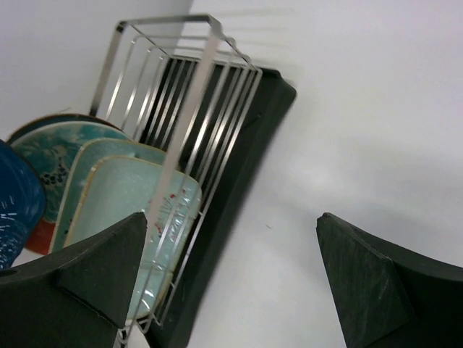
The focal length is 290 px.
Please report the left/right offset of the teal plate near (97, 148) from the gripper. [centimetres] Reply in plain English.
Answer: I'd say 16.7cm left.
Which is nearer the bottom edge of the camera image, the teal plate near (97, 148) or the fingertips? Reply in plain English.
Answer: The fingertips are closer to the bottom edge than the teal plate near (97, 148).
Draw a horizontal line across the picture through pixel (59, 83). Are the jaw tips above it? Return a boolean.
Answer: False.
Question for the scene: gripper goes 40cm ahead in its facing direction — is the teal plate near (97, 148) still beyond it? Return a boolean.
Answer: false
